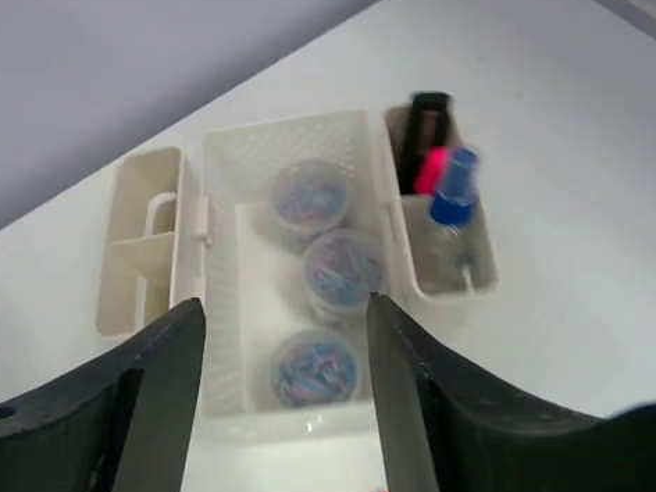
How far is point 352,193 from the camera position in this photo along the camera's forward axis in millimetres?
430

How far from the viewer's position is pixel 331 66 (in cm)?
52.3

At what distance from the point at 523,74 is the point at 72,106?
403 millimetres

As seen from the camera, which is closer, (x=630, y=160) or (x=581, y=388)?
(x=581, y=388)

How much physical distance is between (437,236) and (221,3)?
32.6 cm

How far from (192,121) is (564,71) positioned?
0.341m

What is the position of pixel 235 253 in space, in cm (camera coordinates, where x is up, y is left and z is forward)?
(-0.6, 7.4, 43.4)

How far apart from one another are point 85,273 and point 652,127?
48.5cm

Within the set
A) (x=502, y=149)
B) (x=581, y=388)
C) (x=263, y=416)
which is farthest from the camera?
(x=502, y=149)

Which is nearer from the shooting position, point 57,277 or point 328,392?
point 328,392

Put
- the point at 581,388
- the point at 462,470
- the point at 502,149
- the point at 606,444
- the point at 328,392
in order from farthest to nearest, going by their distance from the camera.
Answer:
the point at 502,149 → the point at 581,388 → the point at 328,392 → the point at 462,470 → the point at 606,444

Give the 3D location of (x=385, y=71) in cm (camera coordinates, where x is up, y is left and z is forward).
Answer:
(16.3, -5.3, 51.4)

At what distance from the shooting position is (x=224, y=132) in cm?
36.9

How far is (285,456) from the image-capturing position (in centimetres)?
37.0

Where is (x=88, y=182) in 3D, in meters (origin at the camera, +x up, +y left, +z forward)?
(0.058, 0.218, 0.489)

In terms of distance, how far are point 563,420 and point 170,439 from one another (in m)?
0.077

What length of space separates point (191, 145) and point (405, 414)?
0.437m

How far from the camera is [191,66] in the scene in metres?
0.516

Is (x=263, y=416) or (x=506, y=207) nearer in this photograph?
(x=263, y=416)

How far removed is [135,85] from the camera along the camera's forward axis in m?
0.496

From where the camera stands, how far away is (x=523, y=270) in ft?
1.358

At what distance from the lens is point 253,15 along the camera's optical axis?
0.516 m

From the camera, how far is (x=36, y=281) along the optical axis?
44.8cm
